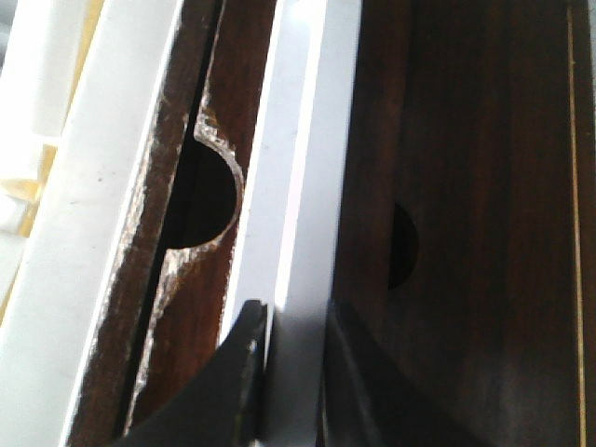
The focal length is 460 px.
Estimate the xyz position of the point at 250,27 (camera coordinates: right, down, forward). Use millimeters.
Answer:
(-20, -74, 193)

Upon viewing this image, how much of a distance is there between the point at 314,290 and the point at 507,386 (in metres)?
0.14

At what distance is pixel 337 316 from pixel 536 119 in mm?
180

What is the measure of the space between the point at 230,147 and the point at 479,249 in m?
0.12

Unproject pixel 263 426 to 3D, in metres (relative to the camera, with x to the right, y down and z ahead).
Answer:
(-0.007, 0.044, 0.092)

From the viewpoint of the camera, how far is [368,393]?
0.07m

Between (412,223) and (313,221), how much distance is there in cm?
10.5

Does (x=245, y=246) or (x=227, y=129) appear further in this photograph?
(x=227, y=129)

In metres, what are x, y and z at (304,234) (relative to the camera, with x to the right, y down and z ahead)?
(0.001, 0.007, 0.102)

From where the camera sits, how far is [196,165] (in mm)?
177

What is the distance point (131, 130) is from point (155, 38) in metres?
0.04

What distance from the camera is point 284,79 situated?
0.495 feet

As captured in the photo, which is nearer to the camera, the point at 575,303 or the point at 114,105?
the point at 114,105

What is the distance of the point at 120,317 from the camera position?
153mm

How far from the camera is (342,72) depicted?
112 millimetres

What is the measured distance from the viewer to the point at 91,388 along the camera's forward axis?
147 mm

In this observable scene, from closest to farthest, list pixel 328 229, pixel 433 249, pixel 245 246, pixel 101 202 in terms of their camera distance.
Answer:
pixel 328 229 < pixel 245 246 < pixel 101 202 < pixel 433 249

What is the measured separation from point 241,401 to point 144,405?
100mm

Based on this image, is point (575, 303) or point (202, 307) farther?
point (575, 303)

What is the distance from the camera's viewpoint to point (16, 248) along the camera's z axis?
0.16 meters

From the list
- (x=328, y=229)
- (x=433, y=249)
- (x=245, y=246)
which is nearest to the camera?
(x=328, y=229)

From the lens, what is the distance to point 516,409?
192 mm

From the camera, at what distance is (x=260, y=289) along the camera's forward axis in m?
0.14
